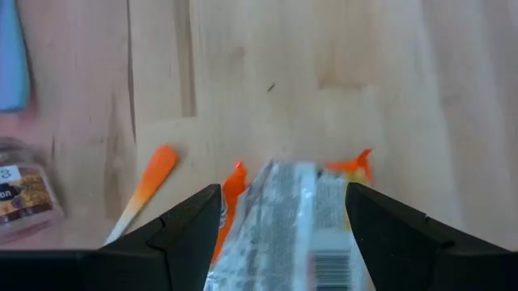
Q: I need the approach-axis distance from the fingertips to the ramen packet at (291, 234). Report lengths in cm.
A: roughly 2.2 centimeters
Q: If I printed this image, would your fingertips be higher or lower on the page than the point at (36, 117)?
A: lower
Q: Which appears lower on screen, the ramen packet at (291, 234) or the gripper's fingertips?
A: the ramen packet at (291, 234)
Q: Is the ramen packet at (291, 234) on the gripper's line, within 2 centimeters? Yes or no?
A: no
